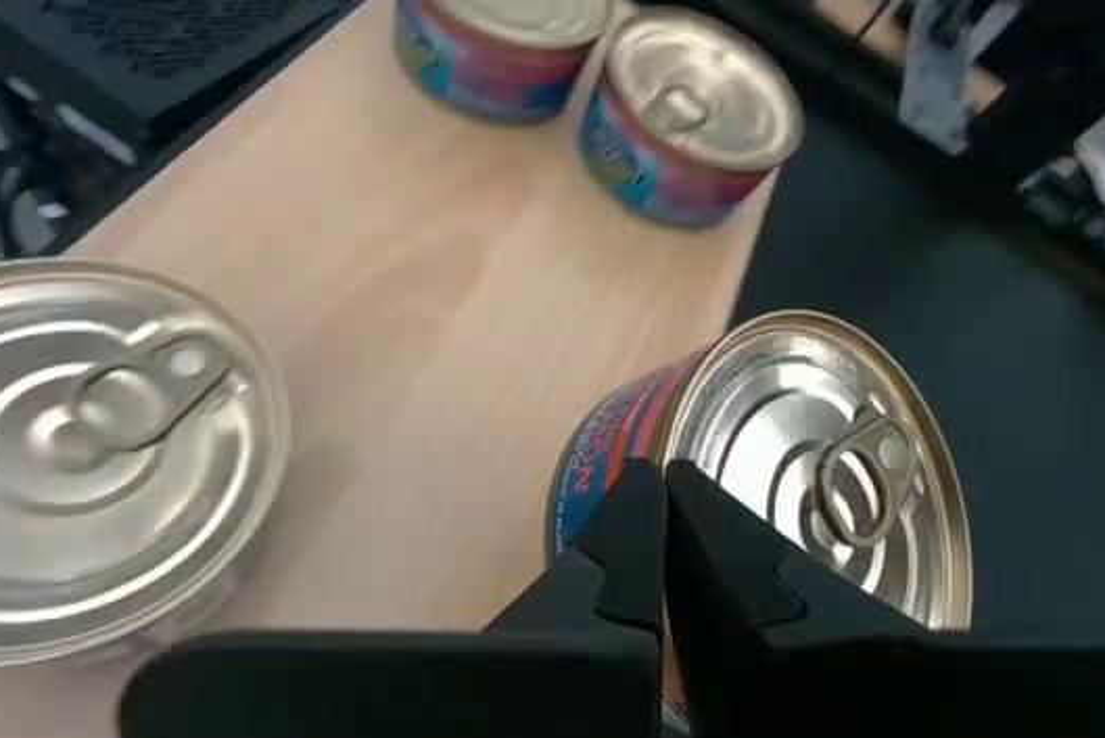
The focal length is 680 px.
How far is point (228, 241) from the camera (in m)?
0.21
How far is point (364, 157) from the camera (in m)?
0.24
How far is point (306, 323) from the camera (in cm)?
20.8
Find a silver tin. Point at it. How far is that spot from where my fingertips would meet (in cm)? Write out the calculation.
Where the fingertips would meet: at (657, 501), depth ≈ 11.0 cm
Silver tin: at (702, 86), depth ≈ 27.0 cm
Forward = object depth − fingertip depth = 27.0 − 11.0 = 16.0 cm
Right of the fingertips ≈ 3.3 cm
Down from the fingertips ≈ -13.8 cm
Straight-line distance = √(forward² + right² + down²) = √(16.0² + 3.3² + (-13.8)²) = 21.4 cm
